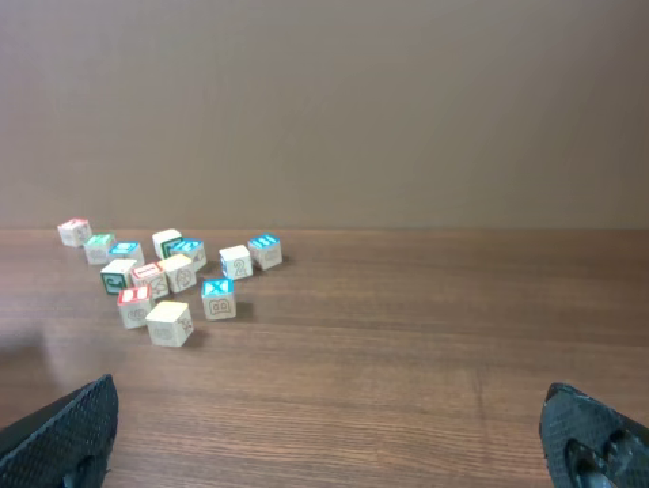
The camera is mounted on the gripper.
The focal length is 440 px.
On which side of the cube at x=169, y=318 do the gripper's jaws appear in the photo, left or right?
A: right
B: left
A: right
Assuming the camera doesn't move, which way should the red-lettered block at x=148, y=275 be pushed sideways so it sits in the horizontal centre of the image?
A: right
B: left
A: right
